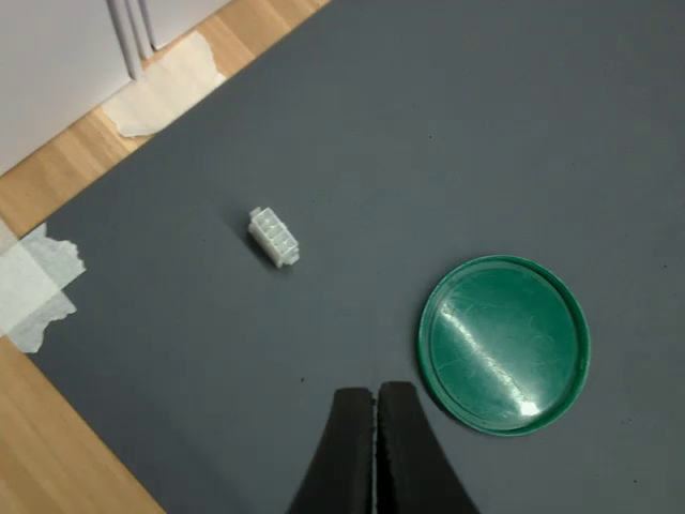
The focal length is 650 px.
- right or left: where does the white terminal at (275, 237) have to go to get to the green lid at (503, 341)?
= right
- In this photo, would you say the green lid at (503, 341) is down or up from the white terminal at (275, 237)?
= down
